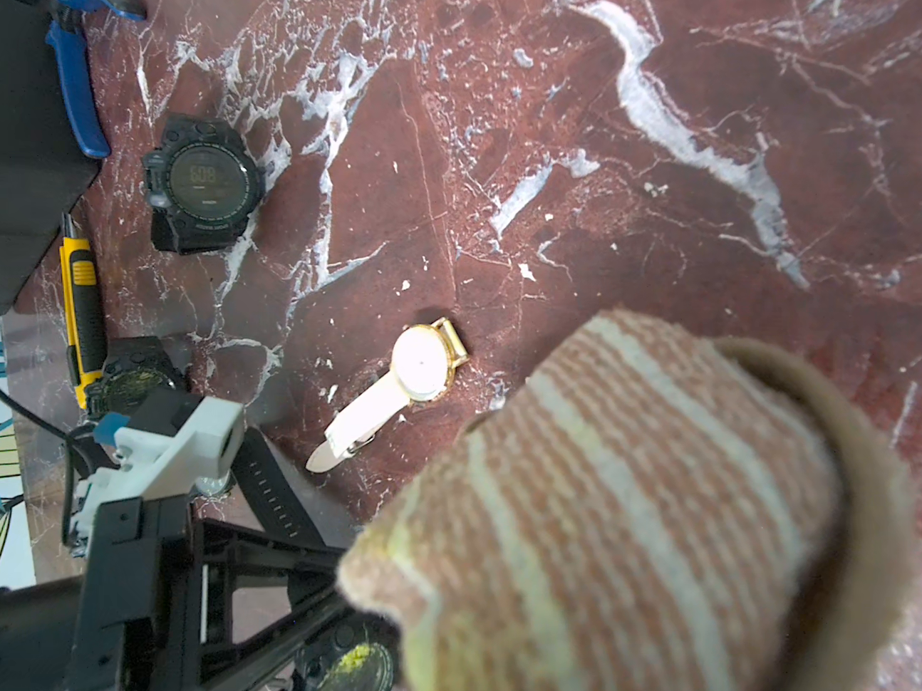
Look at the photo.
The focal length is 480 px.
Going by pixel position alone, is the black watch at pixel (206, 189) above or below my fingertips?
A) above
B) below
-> A)
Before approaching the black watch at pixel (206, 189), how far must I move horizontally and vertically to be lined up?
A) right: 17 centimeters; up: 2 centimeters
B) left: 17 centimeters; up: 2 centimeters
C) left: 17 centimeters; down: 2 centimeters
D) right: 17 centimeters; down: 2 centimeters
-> B)
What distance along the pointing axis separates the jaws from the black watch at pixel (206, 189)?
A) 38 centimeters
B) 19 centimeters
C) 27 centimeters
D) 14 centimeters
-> B)
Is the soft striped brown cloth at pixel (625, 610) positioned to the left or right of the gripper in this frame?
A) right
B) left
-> A)
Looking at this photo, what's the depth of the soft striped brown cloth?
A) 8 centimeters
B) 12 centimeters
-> A)
